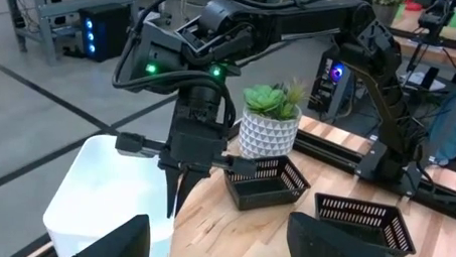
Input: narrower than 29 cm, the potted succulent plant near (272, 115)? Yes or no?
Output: Yes
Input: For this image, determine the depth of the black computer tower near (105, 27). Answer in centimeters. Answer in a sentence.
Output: The black computer tower near (105, 27) sits 339.7 cm from the camera.
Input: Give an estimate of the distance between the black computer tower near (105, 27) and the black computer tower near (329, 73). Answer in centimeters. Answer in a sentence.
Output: The black computer tower near (329, 73) lies at a distance from the black computer tower near (105, 27) of about 227.2 cm.
